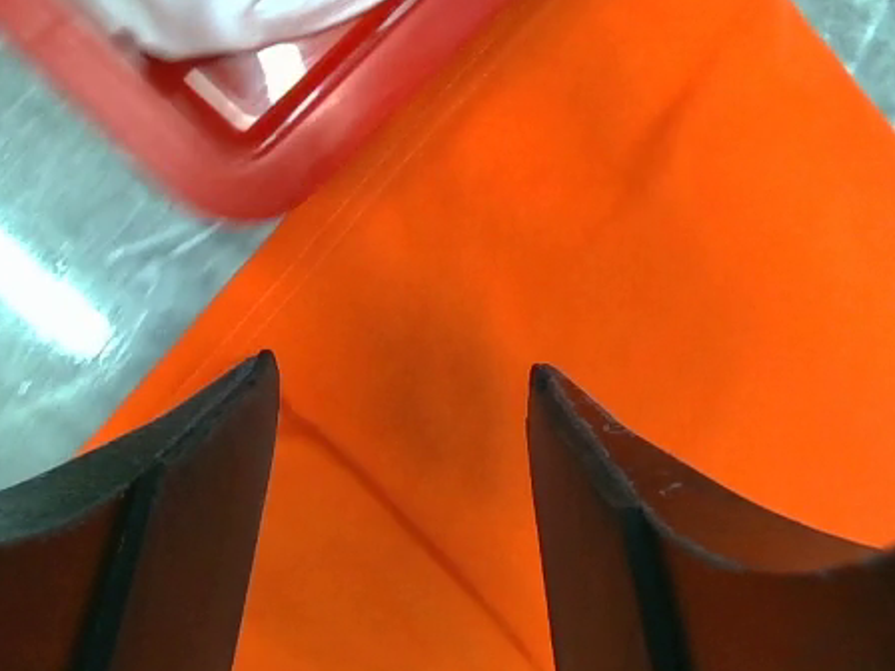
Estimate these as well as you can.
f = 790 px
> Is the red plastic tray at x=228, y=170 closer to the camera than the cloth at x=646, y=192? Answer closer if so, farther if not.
Closer
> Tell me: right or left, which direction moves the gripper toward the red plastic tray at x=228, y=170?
Left
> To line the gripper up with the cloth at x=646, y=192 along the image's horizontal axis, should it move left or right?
Right
